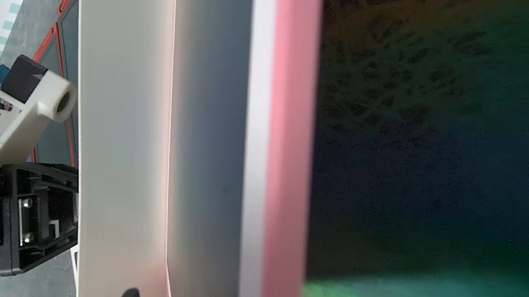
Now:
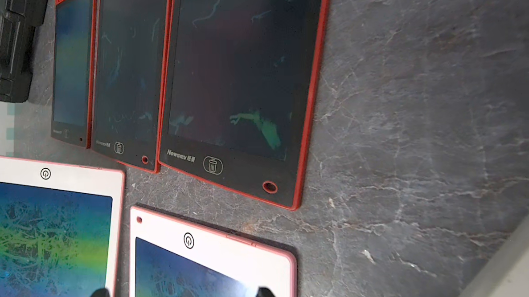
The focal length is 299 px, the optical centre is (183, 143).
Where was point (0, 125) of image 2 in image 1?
out of view
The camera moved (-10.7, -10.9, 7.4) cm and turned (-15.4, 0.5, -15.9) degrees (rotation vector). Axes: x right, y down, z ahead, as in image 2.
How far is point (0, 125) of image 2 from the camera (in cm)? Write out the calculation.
Match in image 1: out of view, so can't triangulate
Depth by eye: about 76.9 cm
